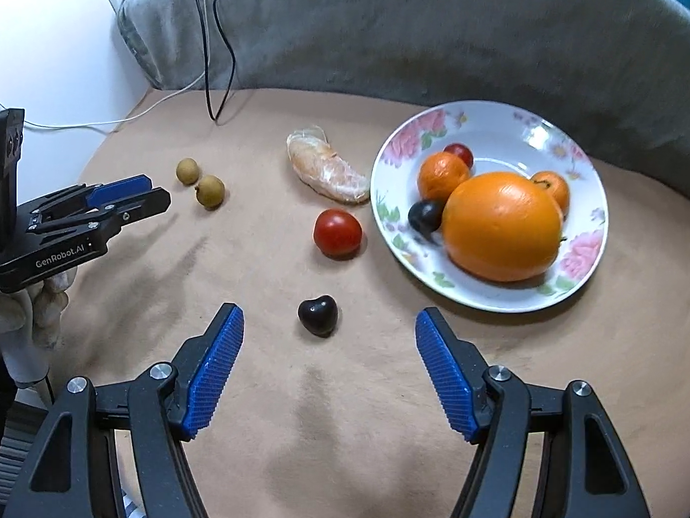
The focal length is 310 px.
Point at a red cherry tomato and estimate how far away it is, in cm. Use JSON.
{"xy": [336, 232], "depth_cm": 20.0}
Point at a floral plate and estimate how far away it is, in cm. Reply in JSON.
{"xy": [503, 137], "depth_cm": 21.8}
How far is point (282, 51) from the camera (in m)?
0.301
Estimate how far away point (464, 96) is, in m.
0.251
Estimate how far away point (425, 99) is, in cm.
28.1
